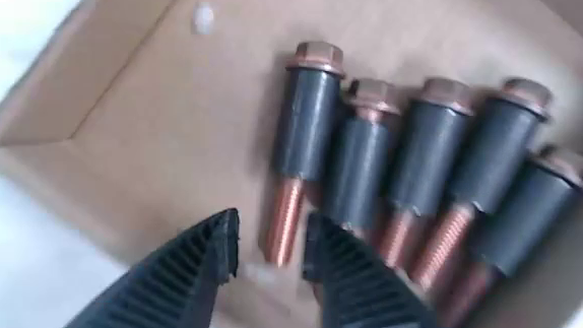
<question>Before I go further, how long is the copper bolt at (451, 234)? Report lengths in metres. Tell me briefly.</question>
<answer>Looks like 0.032 m.</answer>
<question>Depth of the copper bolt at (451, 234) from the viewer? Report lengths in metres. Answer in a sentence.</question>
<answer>The copper bolt at (451, 234) sits about 0.153 m away.</answer>
